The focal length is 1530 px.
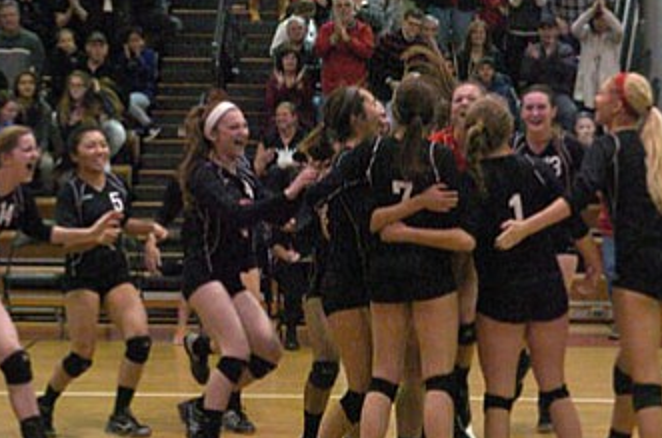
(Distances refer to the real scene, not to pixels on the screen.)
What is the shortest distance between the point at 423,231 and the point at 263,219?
0.99m

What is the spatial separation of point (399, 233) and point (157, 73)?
441 inches

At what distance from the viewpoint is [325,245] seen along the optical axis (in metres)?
8.59

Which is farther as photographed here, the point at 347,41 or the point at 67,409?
the point at 347,41

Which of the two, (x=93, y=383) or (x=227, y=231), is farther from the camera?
(x=93, y=383)

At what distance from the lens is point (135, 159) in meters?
16.3

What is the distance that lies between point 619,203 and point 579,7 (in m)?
10.6

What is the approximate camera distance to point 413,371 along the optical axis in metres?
7.81

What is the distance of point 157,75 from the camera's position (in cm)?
1768

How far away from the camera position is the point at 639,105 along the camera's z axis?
7.03 m

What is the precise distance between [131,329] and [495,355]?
9.20 feet

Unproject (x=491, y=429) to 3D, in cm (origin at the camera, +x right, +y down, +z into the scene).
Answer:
(74, 97, 708)

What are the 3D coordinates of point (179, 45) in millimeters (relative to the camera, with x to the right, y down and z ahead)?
(-1880, -2153, 18945)

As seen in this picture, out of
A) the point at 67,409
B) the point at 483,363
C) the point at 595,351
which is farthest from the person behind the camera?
the point at 595,351

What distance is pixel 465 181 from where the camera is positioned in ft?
23.0

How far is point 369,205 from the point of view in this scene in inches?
282

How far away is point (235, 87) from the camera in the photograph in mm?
18061

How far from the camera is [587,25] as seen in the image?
16952 mm

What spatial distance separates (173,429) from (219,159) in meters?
2.26

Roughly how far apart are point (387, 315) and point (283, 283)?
659 centimetres

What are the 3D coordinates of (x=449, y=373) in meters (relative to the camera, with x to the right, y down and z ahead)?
(0.54, 0.70, 6.98)

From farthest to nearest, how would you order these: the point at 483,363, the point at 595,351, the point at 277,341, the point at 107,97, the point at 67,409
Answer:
the point at 107,97
the point at 595,351
the point at 67,409
the point at 277,341
the point at 483,363
